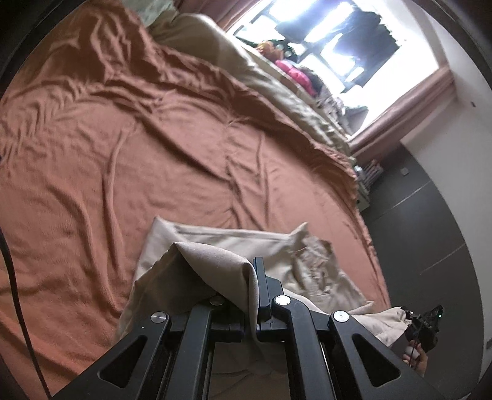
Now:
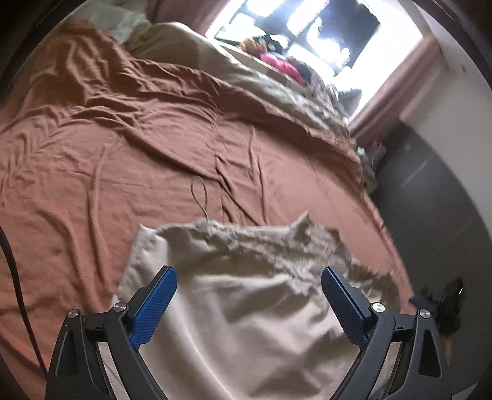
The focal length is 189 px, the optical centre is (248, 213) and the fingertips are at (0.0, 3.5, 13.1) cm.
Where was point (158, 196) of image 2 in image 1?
[173, 189]
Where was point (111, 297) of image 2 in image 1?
[125, 286]
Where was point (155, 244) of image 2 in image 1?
[171, 237]
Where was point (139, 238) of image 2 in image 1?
[156, 229]
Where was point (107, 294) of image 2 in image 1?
[120, 282]
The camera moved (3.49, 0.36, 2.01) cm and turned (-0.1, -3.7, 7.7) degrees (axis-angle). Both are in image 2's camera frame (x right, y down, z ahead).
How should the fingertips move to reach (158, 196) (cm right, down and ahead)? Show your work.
Match in image 1: (173, 189)
Lens distortion: too large to triangulate
Estimated depth ≈ 27.1 cm
Right of the camera ≈ -13.9 cm
Down from the camera ≈ -2.6 cm
From the fingertips = (right, down, depth) - fingertips = (-13.9, -2.6, 27.1) - (0.0, 3.5, 13.1) = (-13.9, -6.1, 14.0) cm
Between the fingers? no
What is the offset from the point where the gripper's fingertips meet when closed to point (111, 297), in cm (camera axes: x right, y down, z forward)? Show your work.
Match in image 1: (125, 286)
Lens distortion: too large to triangulate
Estimated depth ≈ 15.0 cm
Right of the camera ≈ -14.8 cm
Down from the camera ≈ 9.2 cm
From the fingertips = (right, down, depth) - fingertips = (-14.8, 9.2, 15.0) - (0.0, 3.5, 13.1) = (-14.8, 5.7, 1.9) cm
Between the fingers? no
